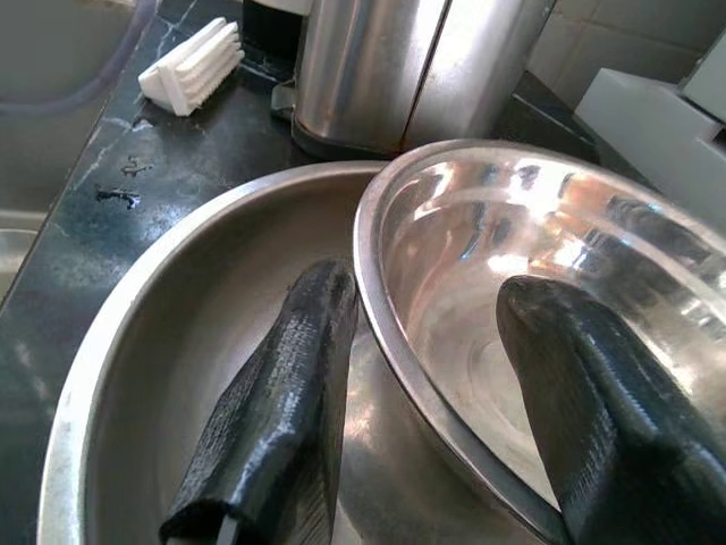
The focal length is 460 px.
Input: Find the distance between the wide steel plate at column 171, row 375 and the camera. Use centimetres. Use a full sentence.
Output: The z-distance from the camera to the wide steel plate at column 171, row 375 is 10.9 centimeters.
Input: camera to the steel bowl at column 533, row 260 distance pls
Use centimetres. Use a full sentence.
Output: Measured from the camera, the steel bowl at column 533, row 260 is 16.8 centimeters away.
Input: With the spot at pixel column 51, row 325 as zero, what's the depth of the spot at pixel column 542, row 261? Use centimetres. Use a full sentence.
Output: The depth gap between the spot at pixel column 51, row 325 and the farther spot at pixel column 542, row 261 is 3.6 centimeters.
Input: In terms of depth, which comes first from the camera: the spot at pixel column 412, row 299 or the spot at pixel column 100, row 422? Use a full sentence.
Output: From the camera's viewpoint, the closer of the spot at pixel column 412, row 299 and the spot at pixel column 100, row 422 is the spot at pixel column 100, row 422.
